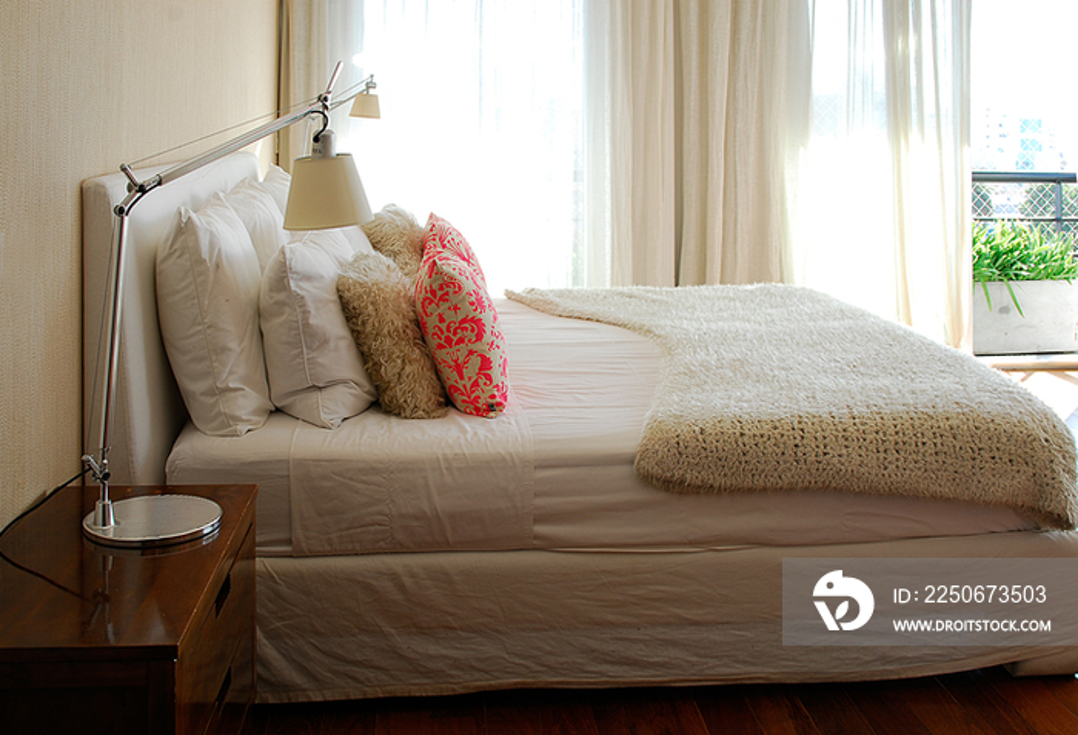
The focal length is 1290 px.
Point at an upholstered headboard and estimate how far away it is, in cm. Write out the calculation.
Position in the image: (137, 325)
Endpoints: (119, 479), (156, 168)
Apparent span = √((156 - 119)² + (479 - 168)²) = 313 px
Real span ≈ 56.2 cm
Depth = focal length · real span / apparent span = 1290 · 56.2 / 313 = 231.6 cm
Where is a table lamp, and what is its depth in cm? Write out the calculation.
Position in the image: (304, 210)
Endpoints: (100, 543), (336, 67)
Apparent span = √((336 - 100)² + (543 - 67)²) = 531 px
Real span ≈ 83.8 cm
Depth = focal length · real span / apparent span = 1290 · 83.8 / 531 = 203.6 cm
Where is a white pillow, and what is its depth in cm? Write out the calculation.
Position in the image: (213, 321)
Endpoints: (207, 201), (228, 435)
Apparent span = √((228 - 207)² + (435 - 201)²) = 235 px
Real span ≈ 43.8 cm
Depth = focal length · real span / apparent span = 1290 · 43.8 / 235 = 240.4 cm
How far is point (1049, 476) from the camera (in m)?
2.398
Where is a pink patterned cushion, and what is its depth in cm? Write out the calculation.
Position in the image: (462, 332)
Endpoints: (442, 221), (488, 416)
Apparent span = √((488 - 442)² + (416 - 221)²) = 200 px
Real span ≈ 40.1 cm
Depth = focal length · real span / apparent span = 1290 · 40.1 / 200 = 258.6 cm
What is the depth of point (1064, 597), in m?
2.492
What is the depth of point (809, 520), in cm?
240.6
